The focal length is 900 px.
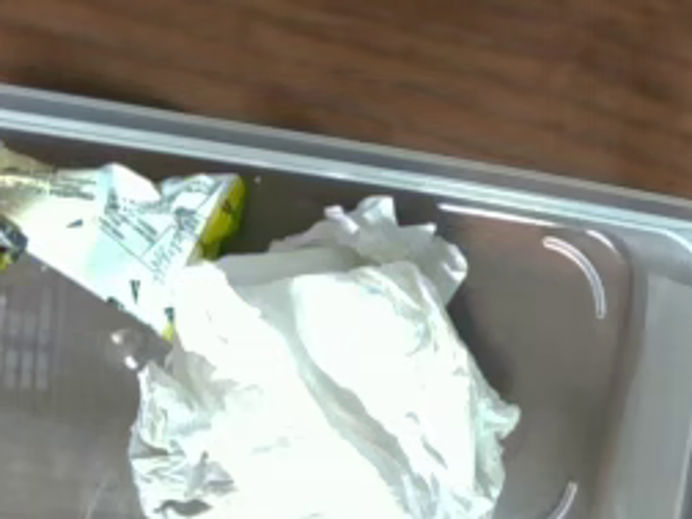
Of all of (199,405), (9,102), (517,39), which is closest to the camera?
(9,102)

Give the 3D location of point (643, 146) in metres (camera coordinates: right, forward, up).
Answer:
(0.092, 0.267, 0.035)

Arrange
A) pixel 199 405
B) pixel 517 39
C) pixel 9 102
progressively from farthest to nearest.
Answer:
pixel 517 39
pixel 199 405
pixel 9 102

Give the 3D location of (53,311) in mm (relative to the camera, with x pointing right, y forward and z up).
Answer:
(-82, 280, -15)

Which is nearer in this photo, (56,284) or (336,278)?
(336,278)

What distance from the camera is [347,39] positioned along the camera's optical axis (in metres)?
0.27

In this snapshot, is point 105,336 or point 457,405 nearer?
point 457,405

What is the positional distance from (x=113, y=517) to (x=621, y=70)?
0.20 m

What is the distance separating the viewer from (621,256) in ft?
0.88

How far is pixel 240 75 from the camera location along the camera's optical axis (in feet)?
0.89

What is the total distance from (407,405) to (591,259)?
0.08m

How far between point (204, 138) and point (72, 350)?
0.408 feet

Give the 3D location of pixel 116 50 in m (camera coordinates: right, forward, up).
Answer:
(-0.062, 0.274, 0.059)

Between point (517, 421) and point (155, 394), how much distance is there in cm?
11.5

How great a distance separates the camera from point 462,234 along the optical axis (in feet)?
0.89

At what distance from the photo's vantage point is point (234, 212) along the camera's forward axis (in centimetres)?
26.1

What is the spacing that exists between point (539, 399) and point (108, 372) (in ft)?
0.42

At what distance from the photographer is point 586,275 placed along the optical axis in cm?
27.0

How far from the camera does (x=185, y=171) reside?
248 millimetres

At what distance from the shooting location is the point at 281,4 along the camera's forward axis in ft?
0.89

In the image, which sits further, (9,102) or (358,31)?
(358,31)

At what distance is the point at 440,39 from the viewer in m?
0.27

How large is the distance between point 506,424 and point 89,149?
13.4cm
